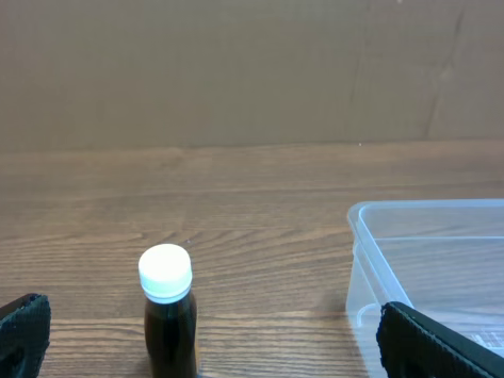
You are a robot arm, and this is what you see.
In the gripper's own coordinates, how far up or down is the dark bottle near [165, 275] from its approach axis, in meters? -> In the tool frame, the vertical correction needed to align with the dark bottle near [165, 275] is 0.050 meters down.
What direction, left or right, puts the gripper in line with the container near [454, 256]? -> To line up with the container near [454, 256], the gripper must shift right.
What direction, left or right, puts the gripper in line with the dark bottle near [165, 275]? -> To line up with the dark bottle near [165, 275], the gripper must shift left.
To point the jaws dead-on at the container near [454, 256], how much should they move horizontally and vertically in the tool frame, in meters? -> Aligning the claw with the container near [454, 256] in the tool frame takes 0.194 meters right and 0.095 meters down.
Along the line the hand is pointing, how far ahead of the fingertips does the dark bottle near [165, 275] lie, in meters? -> In the gripper's forward direction, the gap from the tips to the dark bottle near [165, 275] measures 0.078 meters.
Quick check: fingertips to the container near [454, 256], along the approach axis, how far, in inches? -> The axial distance from the jaws to the container near [454, 256] is 6.1 inches.
